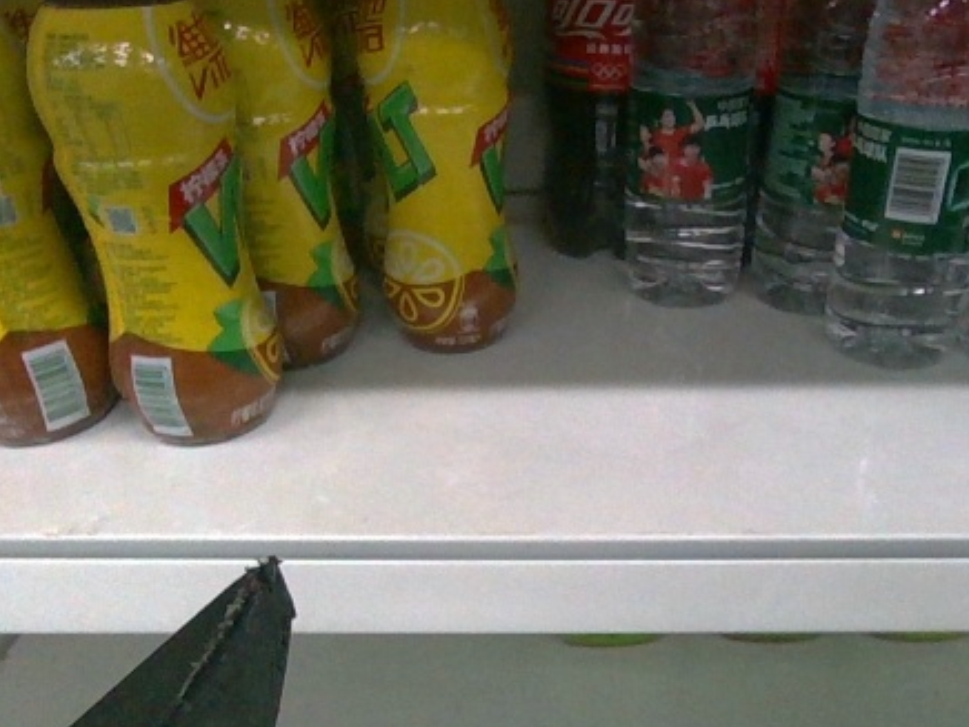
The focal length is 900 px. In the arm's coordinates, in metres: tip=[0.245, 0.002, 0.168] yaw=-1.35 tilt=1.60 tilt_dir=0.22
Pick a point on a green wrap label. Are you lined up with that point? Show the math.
Green wrap label: pixel (923, 181)
Spot straight below the gripper: below the picture
Offset right in the picture: about 0.143 m
Offset up in the picture: about 0.303 m
Picture right, in the arm's axes = (cos(yaw), sin(yaw)) = (cos(-1.35), sin(-1.35)) = (0.219, -0.976)
Picture up, in the arm's axes = (-sin(yaw), cos(yaw)) = (0.976, 0.219)
Move = offset right * picture right + offset up * picture up = 0.143 * (0.219, -0.976) + 0.303 * (0.976, 0.219) = (0.327, -0.073) m
New position = tip + move = (0.245, 0.002) + (0.327, -0.073) = (0.572, -0.071) m
Distance to move = sqrt(0.327^2 + (-0.073)^2) = 0.335 m
Lined up (within 0.02 m)? 0.335 >= 0.02, so no
